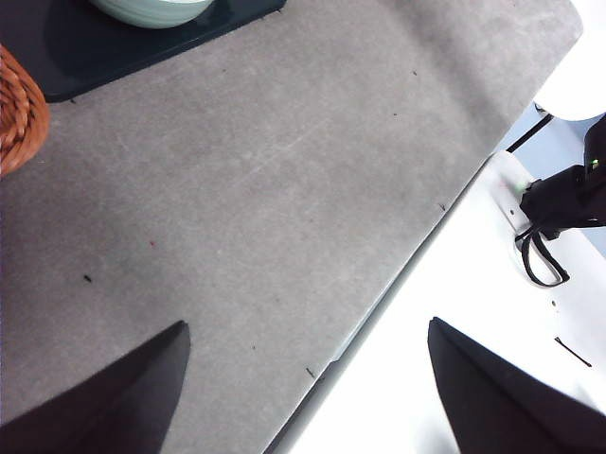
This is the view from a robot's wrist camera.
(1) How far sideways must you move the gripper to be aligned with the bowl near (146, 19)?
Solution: Left: 11.6 centimetres.
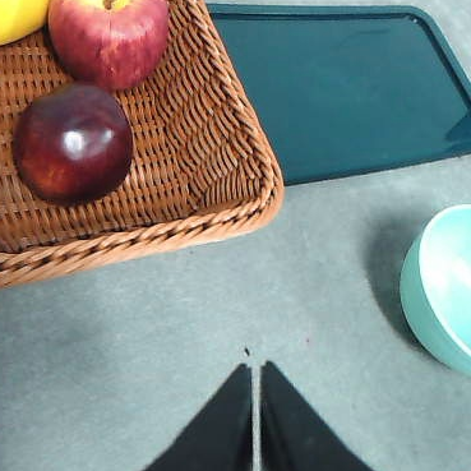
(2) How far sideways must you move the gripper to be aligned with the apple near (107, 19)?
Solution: Left: 8.4 centimetres.
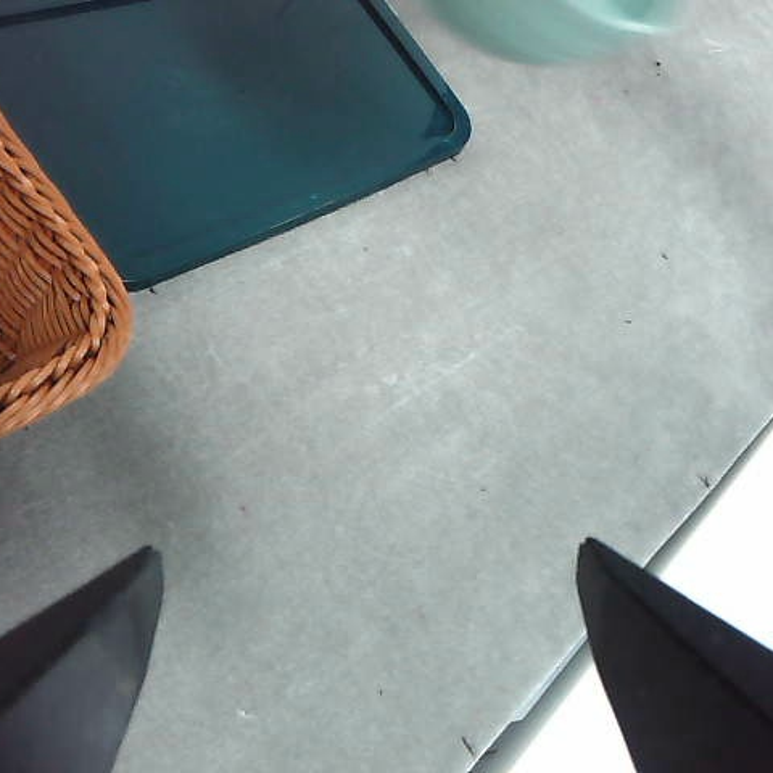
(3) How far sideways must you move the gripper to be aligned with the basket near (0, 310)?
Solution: Left: 14.9 centimetres.
